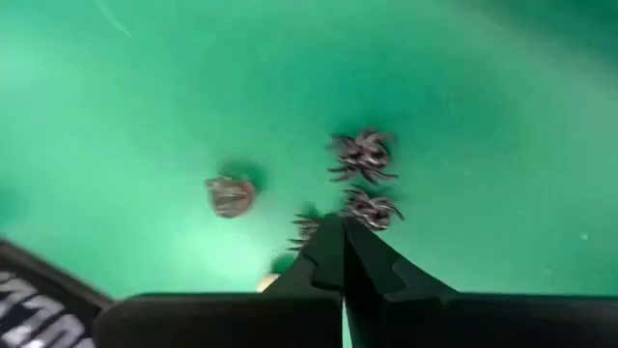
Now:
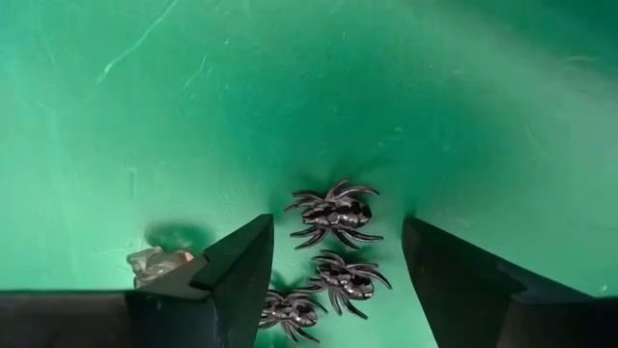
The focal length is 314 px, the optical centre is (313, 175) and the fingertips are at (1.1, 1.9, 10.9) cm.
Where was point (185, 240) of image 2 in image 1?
[248, 175]
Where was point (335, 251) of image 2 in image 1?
[360, 187]
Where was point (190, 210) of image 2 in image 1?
[249, 149]
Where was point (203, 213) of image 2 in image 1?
[259, 152]
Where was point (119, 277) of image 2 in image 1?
[197, 196]
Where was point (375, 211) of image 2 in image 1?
[394, 154]
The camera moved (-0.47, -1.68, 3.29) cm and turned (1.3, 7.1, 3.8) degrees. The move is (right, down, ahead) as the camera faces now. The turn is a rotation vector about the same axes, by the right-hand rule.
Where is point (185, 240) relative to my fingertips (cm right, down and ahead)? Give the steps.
In image 1: (248, 175)
Lens distortion: small
Corrected for the turn = (248, 175) rotated by (-1.3, -7.1, -3.8) degrees = (207, 188)
Parallax in y = 188 - 240 = -52 px
Pixels from centre = 188 - 175 = 13 px
Depth = (focal length * move down - pixels from centre * move ahead) / parallax = (314 * (-1.68) - 13 * 3.29) / (-52) = (-527.52 - 42.77) / (-52) = -570.29 / (-52) = 11.0 cm
Right of the camera = (x - centre x) * depth / focal length = (185 - 313) * 11.0 / 314 = -4.5 cm
Down from the camera = (y - centre y) * depth / focal length = (240 - 175) * 11.0 / 314 = 2.3 cm
From the fingertips = (right, down, depth) - fingertips = (-4.5, 2.3, 11.0) - (1.1, 1.9, 10.9) = (-5.6, 0.4, 0.1) cm
Is that point where the fingertips would close? no
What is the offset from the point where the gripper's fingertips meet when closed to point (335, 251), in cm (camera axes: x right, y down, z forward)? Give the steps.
In image 1: (360, 187)
Lens distortion: small
Corrected for the turn = (360, 187) rotated by (-1.3, -7.1, -3.8) degrees = (322, 192)
Parallax in y = 192 - 251 = -59 px
Pixels from centre = 192 - 175 = 17 px
Depth = (focal length * move down - pixels from centre * move ahead) / parallax = (314 * (-1.68) - 17 * 3.29) / (-59) = (-527.52 - 55.93) / (-59) = -583.45 / (-59) = 9.9 cm
Right of the camera = (x - centre x) * depth / focal length = (335 - 313) * 9.9 / 314 = 0.7 cm
Down from the camera = (y - centre y) * depth / focal length = (251 - 175) * 9.9 / 314 = 2.4 cm
From the fingertips = (right, down, depth) - fingertips = (0.7, 2.4, 9.9) - (1.1, 1.9, 10.9) = (-0.4, 0.5, -1.0) cm
Is that point where the fingertips would close? yes
